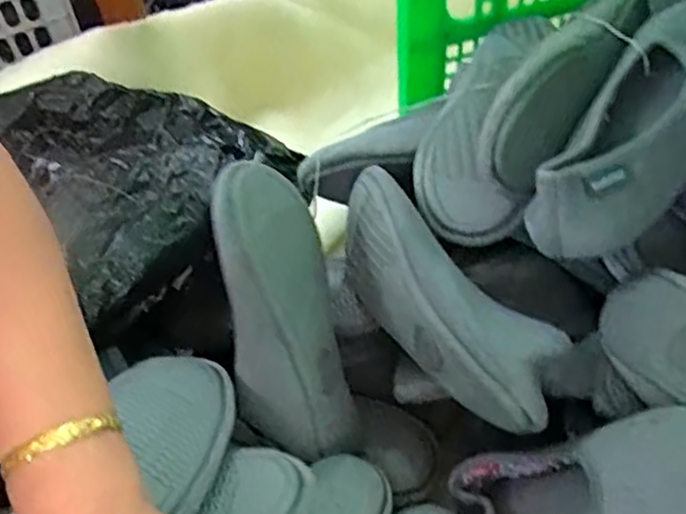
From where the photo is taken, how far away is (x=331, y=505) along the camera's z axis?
452 millimetres

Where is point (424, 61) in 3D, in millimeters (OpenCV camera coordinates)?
(76, -182, 642)

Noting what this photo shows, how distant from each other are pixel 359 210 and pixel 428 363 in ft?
0.415

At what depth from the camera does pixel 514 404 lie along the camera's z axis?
1.364ft

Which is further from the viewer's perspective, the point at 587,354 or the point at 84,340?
the point at 587,354

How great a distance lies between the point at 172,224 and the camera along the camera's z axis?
53.1cm

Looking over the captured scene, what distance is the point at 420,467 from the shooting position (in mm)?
555

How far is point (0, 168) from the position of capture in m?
0.363

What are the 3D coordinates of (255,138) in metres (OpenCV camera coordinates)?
(-0.081, -0.110, 0.639)

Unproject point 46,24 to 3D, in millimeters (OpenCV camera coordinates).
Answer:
(-393, -309, 913)

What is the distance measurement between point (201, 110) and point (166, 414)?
36.2 centimetres

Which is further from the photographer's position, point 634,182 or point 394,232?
point 394,232

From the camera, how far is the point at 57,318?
35.7cm

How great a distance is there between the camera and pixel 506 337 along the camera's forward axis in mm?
428

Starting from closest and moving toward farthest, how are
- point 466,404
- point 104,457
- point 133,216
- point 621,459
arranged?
point 104,457 < point 621,459 < point 466,404 < point 133,216

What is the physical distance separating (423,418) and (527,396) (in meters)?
0.187

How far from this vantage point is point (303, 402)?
48.5 centimetres

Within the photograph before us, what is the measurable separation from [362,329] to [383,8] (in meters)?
0.675

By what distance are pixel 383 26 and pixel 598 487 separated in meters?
0.796

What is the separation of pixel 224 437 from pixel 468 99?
31.4cm

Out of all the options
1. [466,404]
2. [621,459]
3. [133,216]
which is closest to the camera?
[621,459]

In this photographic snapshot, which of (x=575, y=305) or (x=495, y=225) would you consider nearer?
(x=495, y=225)

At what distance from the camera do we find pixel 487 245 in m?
0.504
